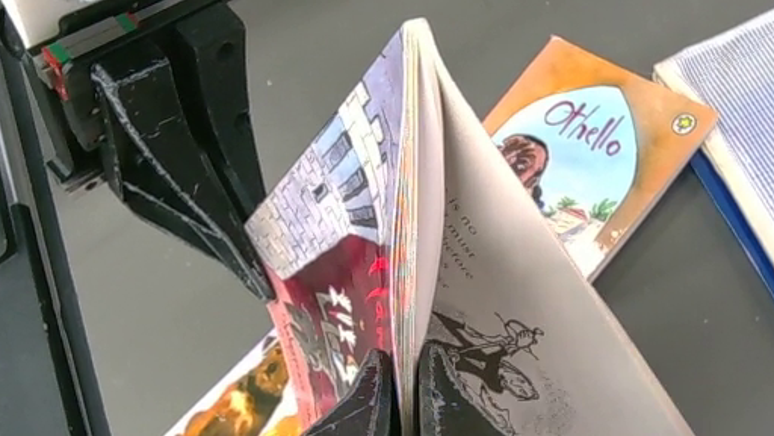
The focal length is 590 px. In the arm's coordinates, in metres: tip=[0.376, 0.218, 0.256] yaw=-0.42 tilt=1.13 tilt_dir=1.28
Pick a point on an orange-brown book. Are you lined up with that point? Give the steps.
Orange-brown book: pixel (594, 138)
Where the gripper would land if it went straight down: (510, 398)
Gap right in the image ≈ 0.061 m
Gap up in the image ≈ 0.162 m
Image right, in the arm's axes = (cos(yaw), sin(yaw)) = (cos(-0.42), sin(-0.42)) = (0.913, -0.408)
Image up, in the arm's axes = (-sin(yaw), cos(yaw)) = (0.408, 0.913)
Move = gap right × image right + gap up × image up = 0.061 × (0.913, -0.408) + 0.162 × (0.408, 0.913) = (0.122, 0.123) m
New position = tip + move = (0.376, 0.218) + (0.122, 0.123) = (0.498, 0.341) m
Distance to move = √(0.122² + 0.123²) = 0.173 m
Lined up (within 0.02 m)? 0.173 ≥ 0.02, so no
